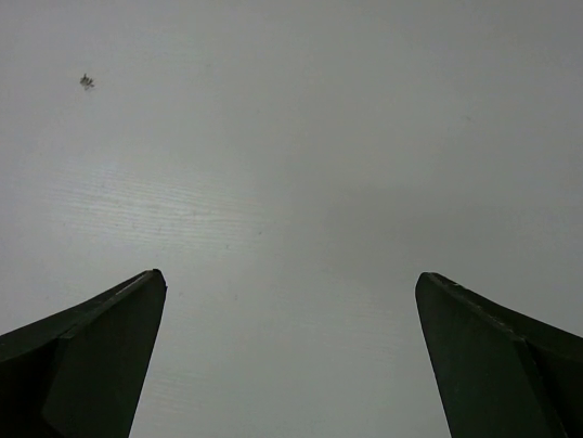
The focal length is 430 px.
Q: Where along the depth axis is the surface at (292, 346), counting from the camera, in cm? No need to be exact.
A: The depth is 39 cm.
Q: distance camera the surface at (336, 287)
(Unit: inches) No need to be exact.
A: Looks like 16 in.
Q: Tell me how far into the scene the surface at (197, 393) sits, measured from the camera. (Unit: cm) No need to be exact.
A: That's 38 cm.
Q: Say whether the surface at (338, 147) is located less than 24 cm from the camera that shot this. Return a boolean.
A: False
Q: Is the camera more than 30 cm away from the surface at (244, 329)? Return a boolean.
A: True
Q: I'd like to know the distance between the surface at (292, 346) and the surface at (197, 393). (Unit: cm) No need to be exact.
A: Somewhere around 9 cm.
